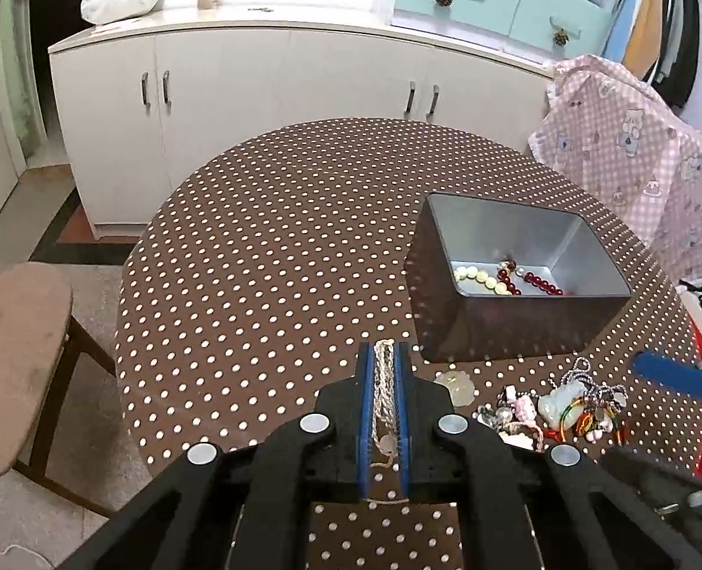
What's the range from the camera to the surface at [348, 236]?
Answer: 11.6 inches
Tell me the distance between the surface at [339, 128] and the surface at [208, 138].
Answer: 27.1 inches
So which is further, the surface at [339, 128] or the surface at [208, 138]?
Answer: the surface at [208, 138]
